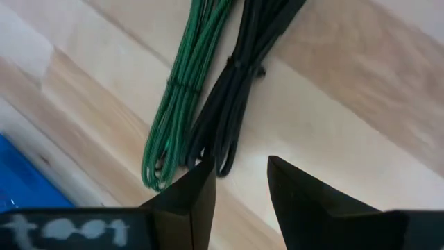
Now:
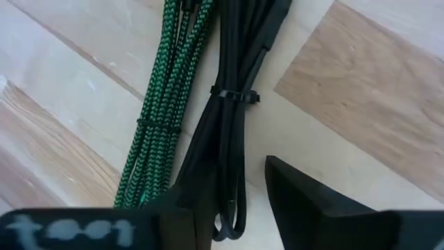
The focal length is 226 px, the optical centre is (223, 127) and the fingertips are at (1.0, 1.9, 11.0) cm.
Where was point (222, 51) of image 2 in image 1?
[242, 26]
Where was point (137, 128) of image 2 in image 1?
[166, 87]
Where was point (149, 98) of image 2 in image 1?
[177, 64]
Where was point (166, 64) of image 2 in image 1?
[192, 37]
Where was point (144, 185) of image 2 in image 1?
[169, 135]
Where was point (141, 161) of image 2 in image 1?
[168, 114]
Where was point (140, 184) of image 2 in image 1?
[165, 133]
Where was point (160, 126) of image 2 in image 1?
[185, 86]
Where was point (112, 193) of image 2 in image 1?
[141, 140]
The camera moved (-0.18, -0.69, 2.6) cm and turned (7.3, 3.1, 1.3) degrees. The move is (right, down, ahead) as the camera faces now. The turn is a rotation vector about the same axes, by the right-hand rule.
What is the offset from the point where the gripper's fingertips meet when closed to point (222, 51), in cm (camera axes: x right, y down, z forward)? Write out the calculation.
Match in image 1: (242, 26)
Lens distortion: small
Without the rotation = (242, 26) rotated by (-7.3, -3.1, -1.3) degrees = (227, 59)
Parallax in y = 59 − 51 = 8 px, too small to triangulate
Depth by eye ≈ 9.8 cm
Right of the camera = (x − centre x) × depth ÷ focal length = (222 − 223) × 9.8 ÷ 226 = 0.0 cm
Down from the camera = (y − centre y) × depth ÷ focal length = (51 − 127) × 9.8 ÷ 226 = -3.3 cm
From the fingertips = (right, down, depth) − fingertips = (0.0, -3.3, 9.8) − (1.0, 1.9, 11.0) = (-1.0, -5.2, -1.2) cm
Is that point where the fingertips would close? no
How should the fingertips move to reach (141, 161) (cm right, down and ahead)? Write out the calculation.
Match in image 1: (168, 114)
Lens distortion: small
Without the rotation = (168, 114) rotated by (-7.3, -3.1, -1.3) degrees = (155, 144)
Parallax in y = 144 − 161 = -17 px
Pixels from centre = 144 − 127 = 17 px
Depth = (focal length × move down − pixels from centre × move ahead) ÷ parallax = (226 × (-0.69) − 17 × 2.6) ÷ (-17) = (-155.94 − 44.2) ÷ (-17) = -200.14 ÷ (-17) = 11.8 cm
Right of the camera = (x − centre x) × depth ÷ focal length = (141 − 223) × 11.8 ÷ 226 = -4.3 cm
Down from the camera = (y − centre y) × depth ÷ focal length = (161 − 127) × 11.8 ÷ 226 = 1.8 cm
From the fingertips = (right, down, depth) − fingertips = (-4.3, 1.8, 11.8) − (1.0, 1.9, 11.0) = (-5.3, -0.1, 0.8) cm
Is that point where the fingertips would close? no
